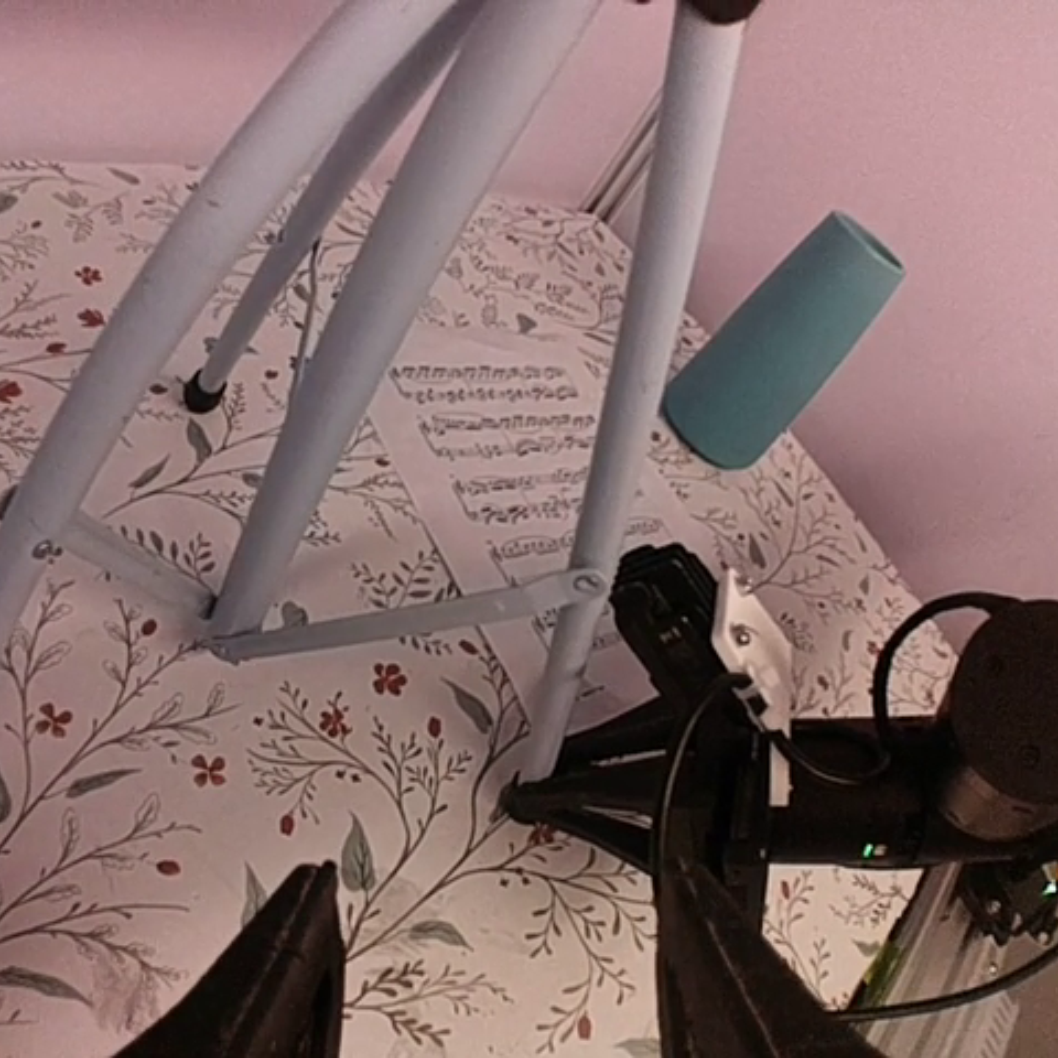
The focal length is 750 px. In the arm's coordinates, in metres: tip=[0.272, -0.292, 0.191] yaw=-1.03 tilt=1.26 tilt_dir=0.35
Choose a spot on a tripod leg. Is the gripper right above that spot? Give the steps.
Tripod leg: pixel (673, 225)
Where the gripper would land: (233, 996)
Gap right in the picture ≈ 0.013 m
Gap up in the picture ≈ 0.119 m
Picture right, in the arm's axes = (cos(yaw), sin(yaw)) = (cos(-1.03), sin(-1.03)) = (0.515, -0.857)
Picture up, in the arm's axes = (-sin(yaw), cos(yaw)) = (0.857, 0.515)
Move = gap right × picture right + gap up × picture up = 0.013 × (0.515, -0.857) + 0.119 × (0.857, 0.515) = (0.109, 0.050) m
Target = tip + move = (0.272, -0.292) + (0.109, 0.050) = (0.381, -0.242) m
Length of the move = √(0.109² + 0.050²) = 0.120 m
Lined up (within 0.02 m)? 0.120 ≥ 0.02, so no
